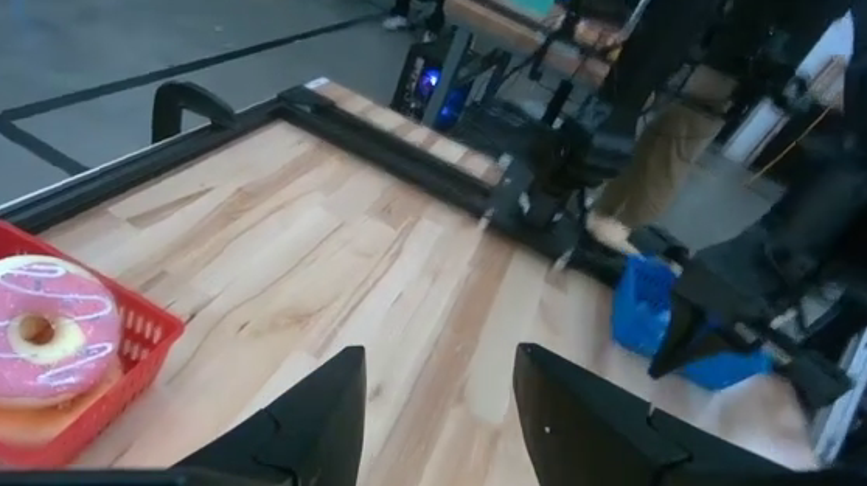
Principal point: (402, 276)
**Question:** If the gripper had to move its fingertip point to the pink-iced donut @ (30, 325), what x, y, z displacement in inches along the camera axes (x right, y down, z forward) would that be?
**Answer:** (-8.1, 0.3, 6.1)

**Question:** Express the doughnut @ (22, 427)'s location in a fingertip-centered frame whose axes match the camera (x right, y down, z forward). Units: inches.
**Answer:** (-8.2, 2.4, 5.9)

